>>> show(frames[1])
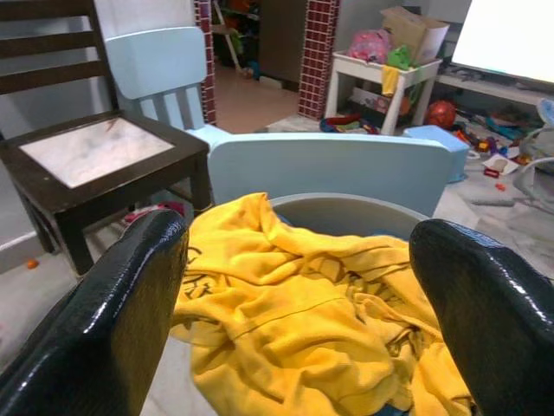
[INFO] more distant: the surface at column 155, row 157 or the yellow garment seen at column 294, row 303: The surface at column 155, row 157
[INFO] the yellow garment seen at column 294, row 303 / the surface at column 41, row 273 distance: 108.9 cm
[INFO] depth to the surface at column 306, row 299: 32.5 cm
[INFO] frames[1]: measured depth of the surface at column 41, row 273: 109.7 cm
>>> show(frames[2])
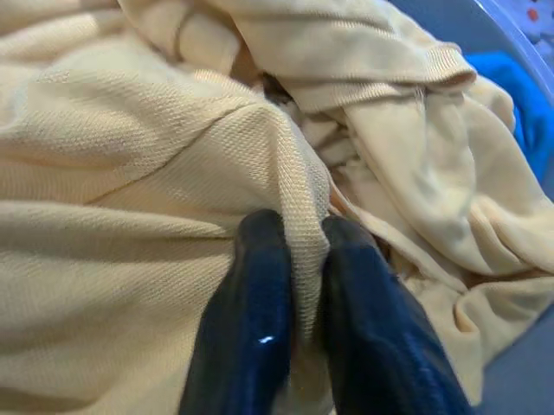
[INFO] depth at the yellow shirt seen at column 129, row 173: 8.8 cm
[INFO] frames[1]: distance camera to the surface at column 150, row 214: 9.4 cm
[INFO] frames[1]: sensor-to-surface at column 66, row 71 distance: 95.6 cm
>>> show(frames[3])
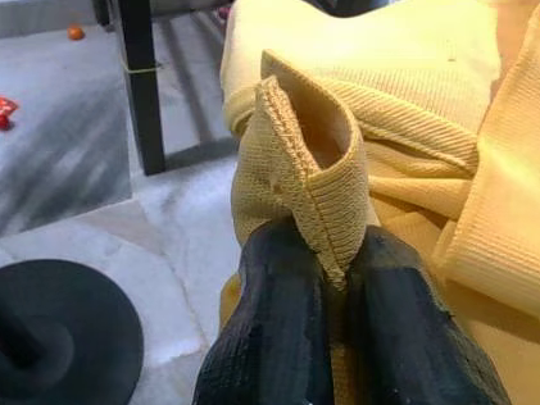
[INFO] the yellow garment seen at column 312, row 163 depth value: 7.6 cm
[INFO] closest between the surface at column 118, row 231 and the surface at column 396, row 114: The surface at column 396, row 114
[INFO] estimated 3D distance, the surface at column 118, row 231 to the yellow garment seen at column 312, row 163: 85.8 cm
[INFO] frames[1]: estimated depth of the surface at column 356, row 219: 51.1 cm
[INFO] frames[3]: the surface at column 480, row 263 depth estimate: 9.1 cm
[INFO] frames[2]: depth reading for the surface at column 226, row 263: 9.4 cm
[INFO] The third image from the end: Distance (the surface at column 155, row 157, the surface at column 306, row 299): 68.2 cm
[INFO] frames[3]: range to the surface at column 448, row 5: 15.6 cm
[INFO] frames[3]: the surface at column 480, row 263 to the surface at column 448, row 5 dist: 9.7 cm
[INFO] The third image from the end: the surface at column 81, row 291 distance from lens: 6.3 cm
